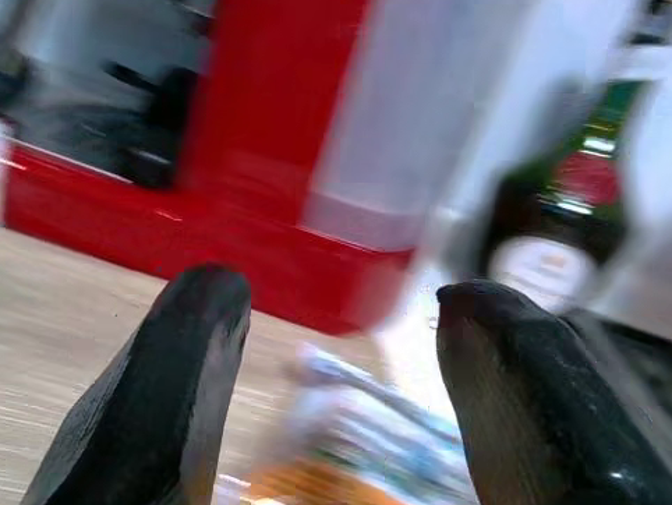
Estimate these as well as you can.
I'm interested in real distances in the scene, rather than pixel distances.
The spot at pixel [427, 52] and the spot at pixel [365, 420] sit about 161 mm from each other.
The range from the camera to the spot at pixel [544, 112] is 463 mm.
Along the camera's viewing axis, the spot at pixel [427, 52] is 253 mm out.
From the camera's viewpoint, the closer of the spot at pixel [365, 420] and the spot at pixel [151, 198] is the spot at pixel [365, 420].
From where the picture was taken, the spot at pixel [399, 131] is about 266 mm away.
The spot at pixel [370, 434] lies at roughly 190 mm from the camera.
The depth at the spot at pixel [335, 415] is 199 mm.
